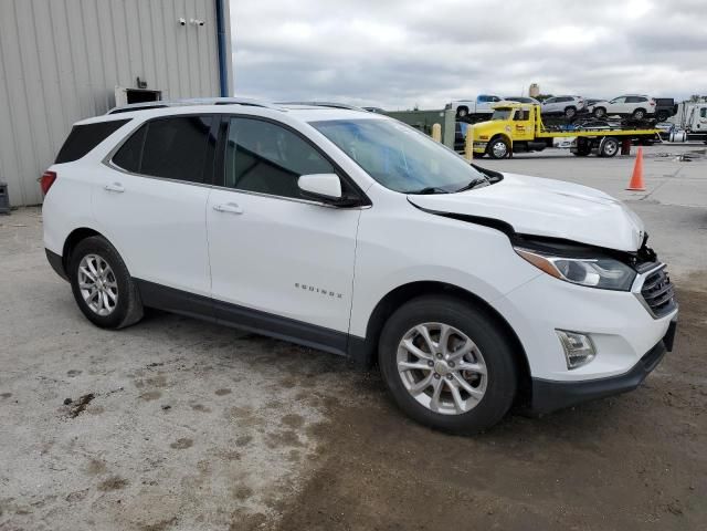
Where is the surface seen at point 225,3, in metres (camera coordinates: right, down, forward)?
(-2.94, -6.01, 13.33)

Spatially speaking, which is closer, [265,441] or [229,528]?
[229,528]

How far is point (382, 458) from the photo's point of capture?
293 cm

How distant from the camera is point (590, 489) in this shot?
8.89 ft

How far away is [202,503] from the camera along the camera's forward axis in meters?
2.58

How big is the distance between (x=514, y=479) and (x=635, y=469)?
628 mm

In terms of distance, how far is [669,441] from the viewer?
3100mm

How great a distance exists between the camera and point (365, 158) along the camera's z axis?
3.46m

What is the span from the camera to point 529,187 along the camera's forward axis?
146 inches

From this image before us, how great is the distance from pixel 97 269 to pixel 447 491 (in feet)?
10.5

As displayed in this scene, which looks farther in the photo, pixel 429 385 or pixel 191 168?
pixel 191 168

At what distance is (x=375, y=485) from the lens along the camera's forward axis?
2.72 metres

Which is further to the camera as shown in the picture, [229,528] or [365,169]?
[365,169]

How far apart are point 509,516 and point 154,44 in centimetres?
1231

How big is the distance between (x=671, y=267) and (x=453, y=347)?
4.60 metres

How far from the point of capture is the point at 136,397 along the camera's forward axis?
3.54m

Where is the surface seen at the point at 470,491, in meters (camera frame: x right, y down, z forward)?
(0.54, 1.05, 2.69)

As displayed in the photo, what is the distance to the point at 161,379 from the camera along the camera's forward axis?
12.4 ft

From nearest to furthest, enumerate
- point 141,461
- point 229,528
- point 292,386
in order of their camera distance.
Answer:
point 229,528
point 141,461
point 292,386

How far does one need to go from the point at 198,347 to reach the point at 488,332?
237 centimetres

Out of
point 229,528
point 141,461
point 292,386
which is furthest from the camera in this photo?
point 292,386

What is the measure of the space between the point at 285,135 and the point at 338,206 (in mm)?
676

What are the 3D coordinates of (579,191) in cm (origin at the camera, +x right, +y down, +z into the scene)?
(146, -47, 374)
